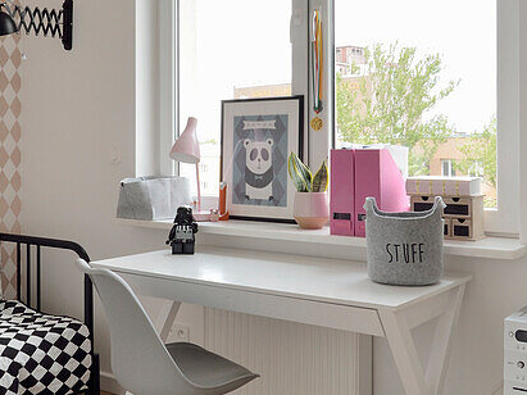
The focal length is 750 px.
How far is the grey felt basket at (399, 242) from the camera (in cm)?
218.2
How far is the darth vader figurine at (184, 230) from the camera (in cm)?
288.9
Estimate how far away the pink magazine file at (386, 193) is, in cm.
254.1
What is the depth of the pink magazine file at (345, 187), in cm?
260.4
